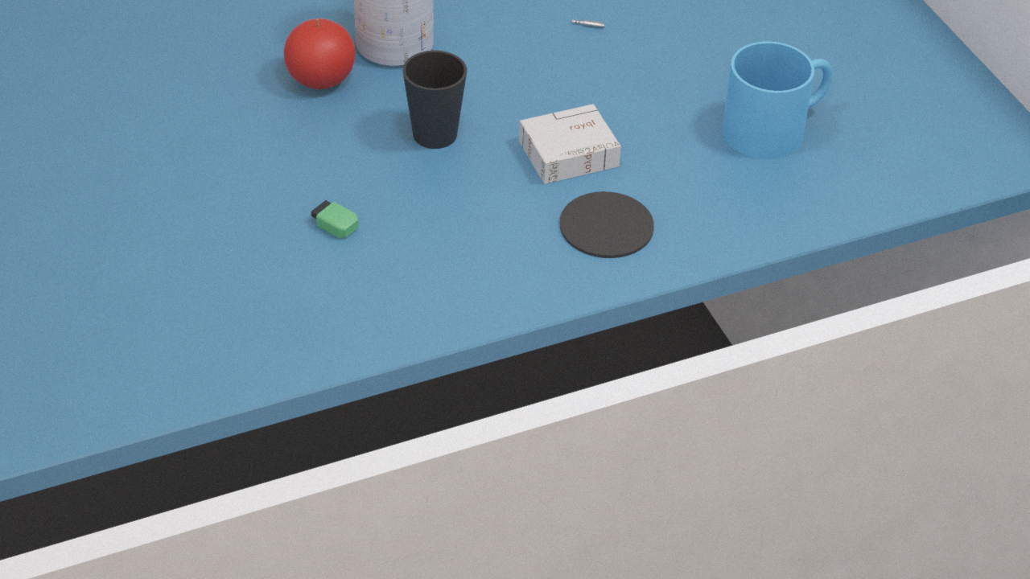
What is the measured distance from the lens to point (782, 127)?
1.92 m

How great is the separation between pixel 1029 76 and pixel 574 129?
495 mm

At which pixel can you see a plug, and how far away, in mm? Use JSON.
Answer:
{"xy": [335, 219], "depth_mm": 1837}

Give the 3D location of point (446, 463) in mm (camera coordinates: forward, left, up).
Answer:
(1243, 46, -115)

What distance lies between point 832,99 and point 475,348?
0.53 m

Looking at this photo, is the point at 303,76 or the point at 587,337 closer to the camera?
the point at 303,76

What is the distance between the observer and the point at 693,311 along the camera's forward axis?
2972mm

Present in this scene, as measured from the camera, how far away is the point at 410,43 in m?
2.01

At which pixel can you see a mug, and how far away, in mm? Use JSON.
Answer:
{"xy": [770, 112], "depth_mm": 1900}

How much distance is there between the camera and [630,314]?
1800 millimetres

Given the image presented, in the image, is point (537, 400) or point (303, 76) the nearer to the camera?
point (303, 76)

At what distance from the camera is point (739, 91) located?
1.90 meters

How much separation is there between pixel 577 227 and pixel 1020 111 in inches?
20.53

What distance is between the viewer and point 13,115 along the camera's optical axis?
6.434 ft

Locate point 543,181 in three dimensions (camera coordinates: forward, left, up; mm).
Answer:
(1905, -29, 110)

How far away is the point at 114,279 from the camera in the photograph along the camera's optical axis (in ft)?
5.88

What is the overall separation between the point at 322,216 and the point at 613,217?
0.29m

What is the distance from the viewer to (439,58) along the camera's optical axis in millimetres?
1923

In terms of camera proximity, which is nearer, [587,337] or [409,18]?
[409,18]
